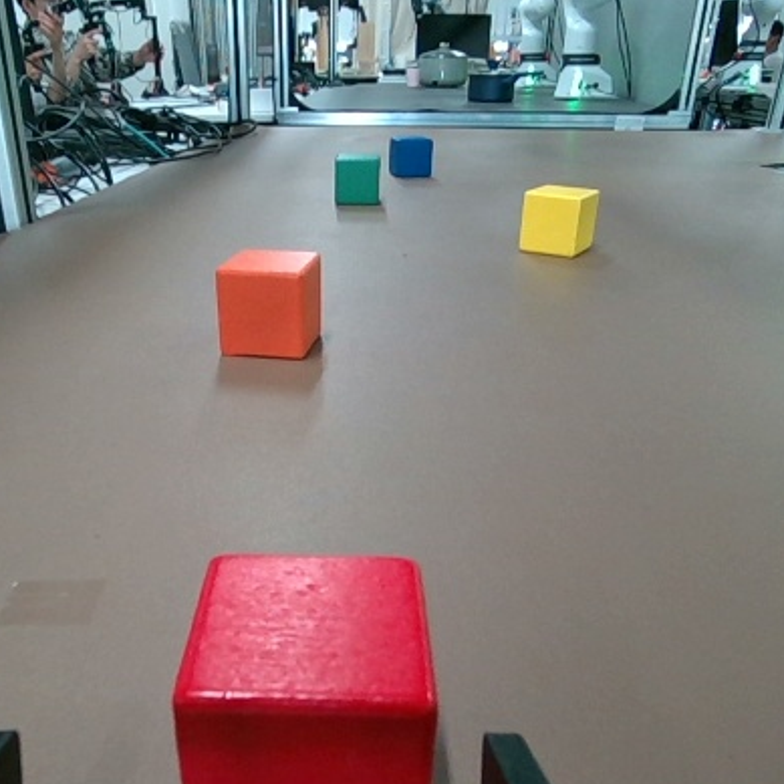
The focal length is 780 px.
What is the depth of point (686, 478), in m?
0.31
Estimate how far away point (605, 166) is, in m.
1.16
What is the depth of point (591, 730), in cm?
19.7
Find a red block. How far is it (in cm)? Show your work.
Position in the image: (307, 712)
Edges: (173, 713), (435, 718)
Apparent span = √((435 − 173)² + (718 − 713)²) = 262 px
Real span ≈ 4.8 cm
Distance from the camera = focal length × real span / apparent span = 780 × 4.8 / 262 = 14.3 cm
